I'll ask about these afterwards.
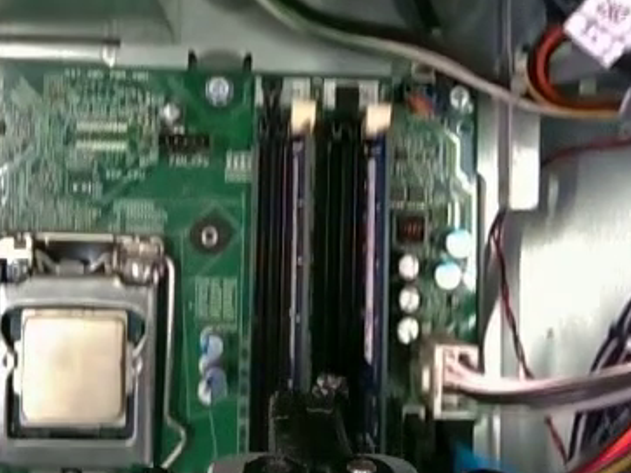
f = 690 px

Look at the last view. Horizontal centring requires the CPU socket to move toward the right.
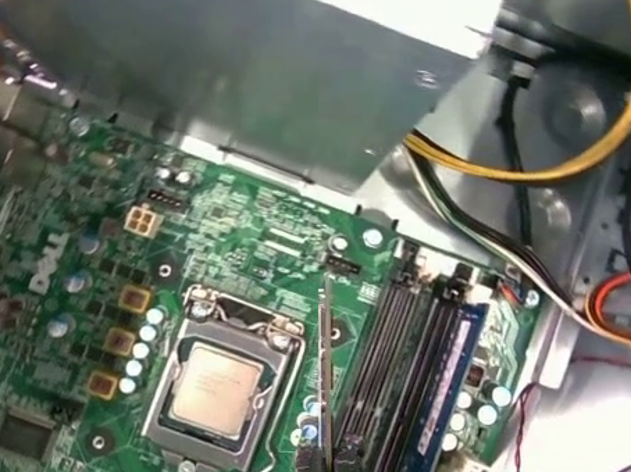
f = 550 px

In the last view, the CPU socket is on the left.
